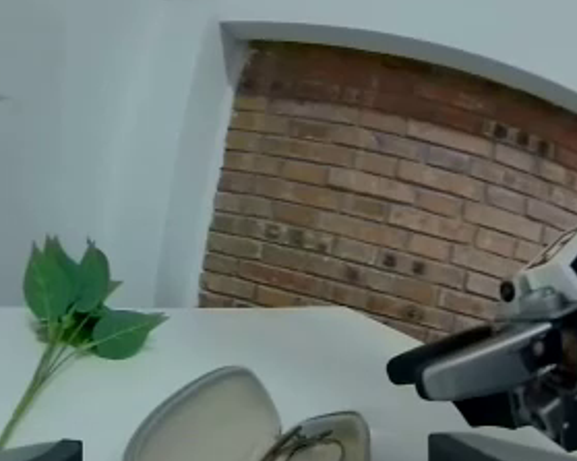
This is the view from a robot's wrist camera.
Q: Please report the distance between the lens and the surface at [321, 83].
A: 85.2 cm
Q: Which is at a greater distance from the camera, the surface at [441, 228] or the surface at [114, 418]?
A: the surface at [441, 228]
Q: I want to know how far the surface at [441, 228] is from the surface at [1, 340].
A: 91.0 cm
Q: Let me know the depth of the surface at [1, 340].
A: 25.5 cm
